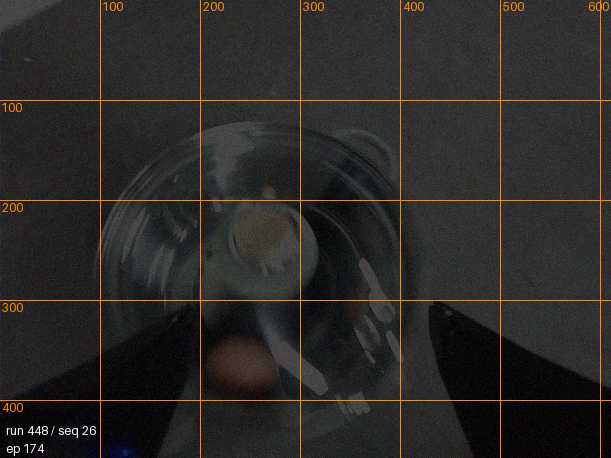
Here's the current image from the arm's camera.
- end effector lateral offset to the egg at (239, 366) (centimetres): left by 6
